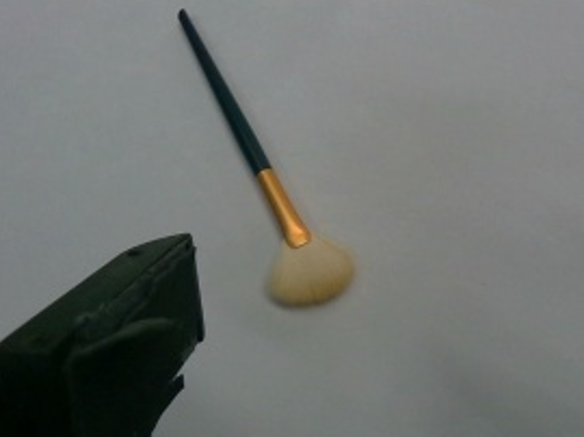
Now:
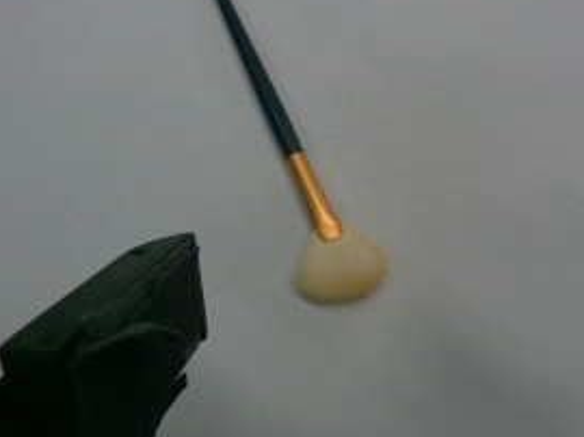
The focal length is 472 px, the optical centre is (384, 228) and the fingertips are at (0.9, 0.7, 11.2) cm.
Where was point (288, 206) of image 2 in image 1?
[258, 218]
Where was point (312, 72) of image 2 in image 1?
[278, 97]
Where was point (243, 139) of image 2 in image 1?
[214, 161]
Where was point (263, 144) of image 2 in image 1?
[233, 163]
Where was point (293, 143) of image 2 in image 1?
[261, 161]
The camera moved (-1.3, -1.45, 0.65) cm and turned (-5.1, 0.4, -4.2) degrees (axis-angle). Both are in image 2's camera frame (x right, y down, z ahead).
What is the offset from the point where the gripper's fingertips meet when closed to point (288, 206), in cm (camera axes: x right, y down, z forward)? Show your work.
In image 1: (258, 218)
Lens distortion: small
Without the rotation = (258, 218) rotated by (5.1, -0.4, 4.2) degrees = (256, 166)
Shift in y = 166 - 206 = -40 px
Pixels from centre = 166 - 228 = -62 px
Depth = (focal length * move down - pixels from centre * move ahead) / shift = (472 * (-1.45) - (-62) * 0.65) / (-40) = (-684.4 - (-40.3)) / (-40) = -644.1 / (-40) = 16.1 cm
Right of the camera = (x - centre x) * depth / focal length = (288 - 384) * 16.1 / 472 = -3.3 cm
Down from the camera = (y - centre y) * depth / focal length = (206 - 228) * 16.1 / 472 = -0.8 cm
From the fingertips = (right, down, depth) - fingertips = (-3.3, -0.8, 16.1) - (0.9, 0.7, 11.2) = (-4.2, -1.5, 4.9) cm
Between the fingers? no
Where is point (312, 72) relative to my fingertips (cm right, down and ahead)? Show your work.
In image 1: (278, 97)
Lens distortion: small
Without the rotation = (278, 97) rotated by (5.1, -0.4, 4.2) degrees = (283, 42)
Shift in y = 42 - 72 = -30 px
Pixels from centre = 42 - 228 = -186 px
Depth = (focal length * move down - pixels from centre * move ahead) / shift = (472 * (-1.45) - (-186) * 0.65) / (-30) = (-684.4 - (-120.9)) / (-30) = -563.5 / (-30) = 18.8 cm
Right of the camera = (x - centre x) * depth / focal length = (312 - 384) * 18.8 / 472 = -2.9 cm
Down from the camera = (y - centre y) * depth / focal length = (72 - 228) * 18.8 / 472 = -6.2 cm
From the fingertips = (right, down, depth) - fingertips = (-2.9, -6.2, 18.8) - (0.9, 0.7, 11.2) = (-3.8, -6.9, 7.6) cm
Between the fingers? no
